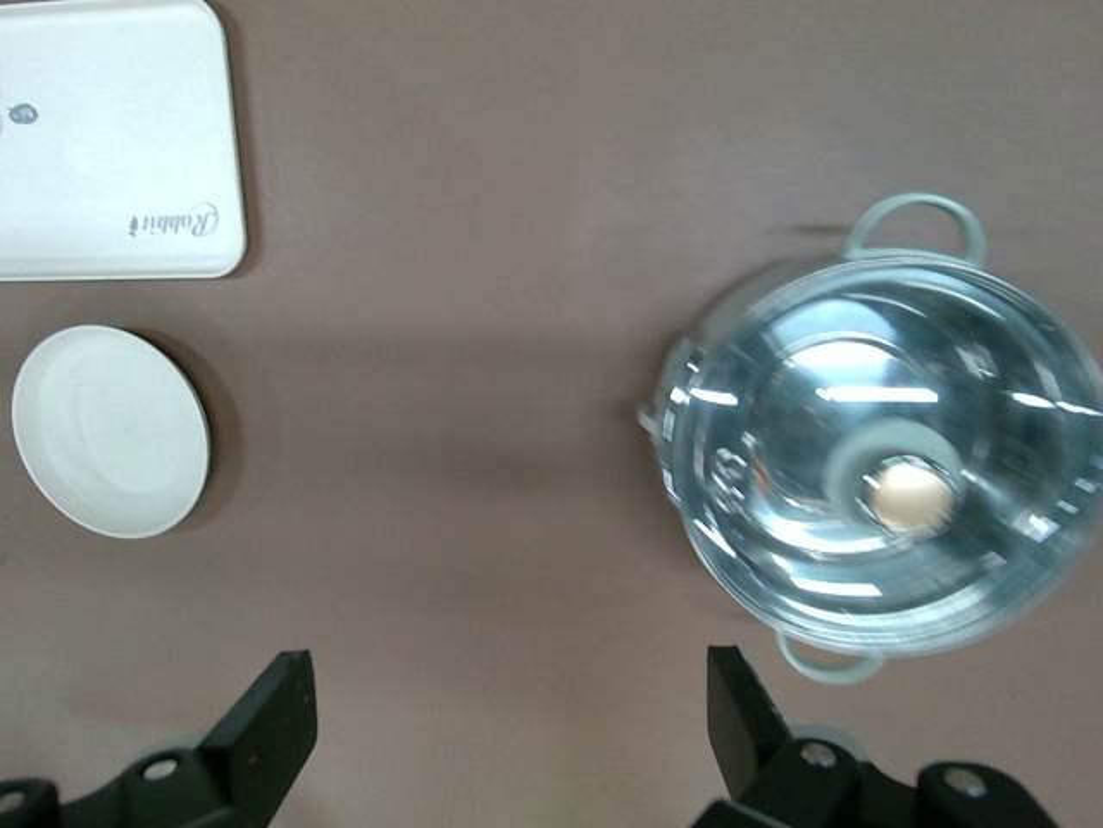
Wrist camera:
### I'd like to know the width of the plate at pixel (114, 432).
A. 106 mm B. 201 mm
B

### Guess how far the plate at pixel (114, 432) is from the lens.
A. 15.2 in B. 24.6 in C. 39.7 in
B

